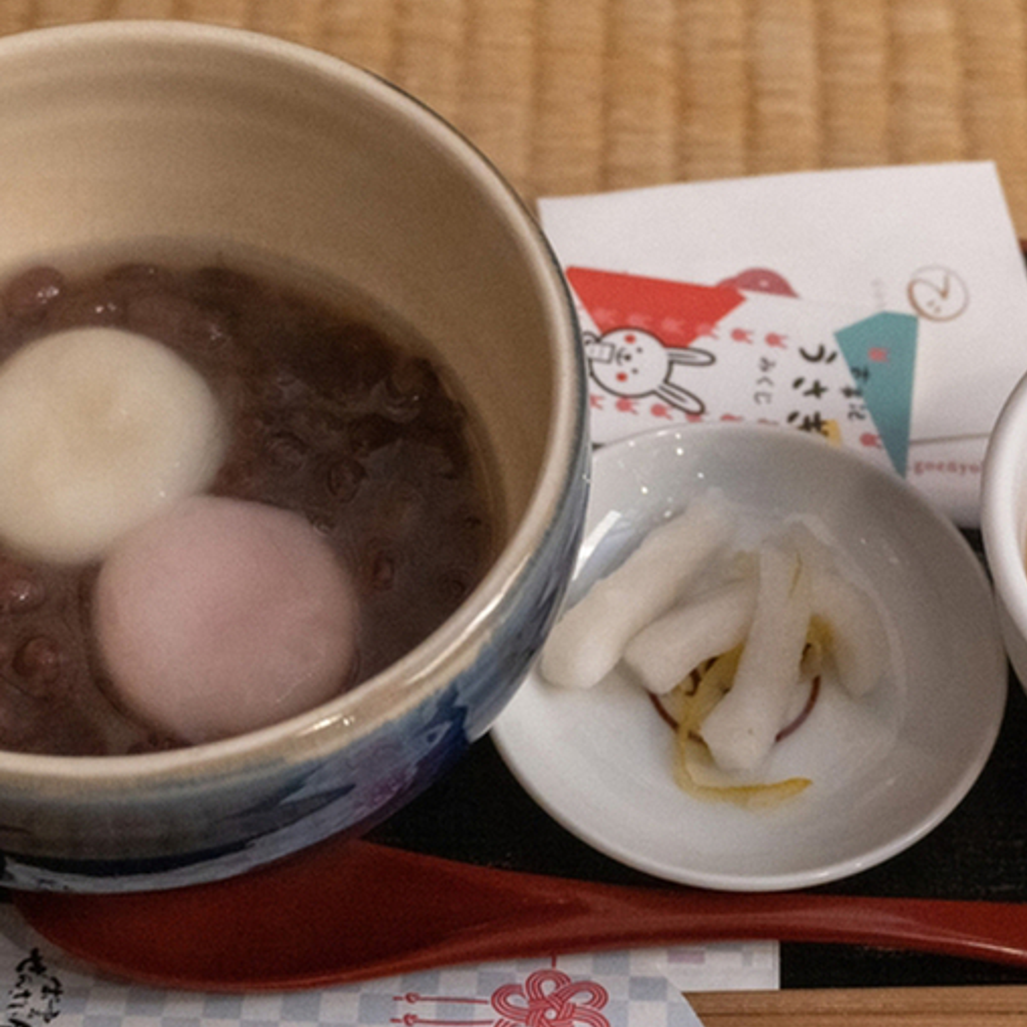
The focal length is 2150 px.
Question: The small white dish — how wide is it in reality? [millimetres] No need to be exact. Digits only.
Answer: 76

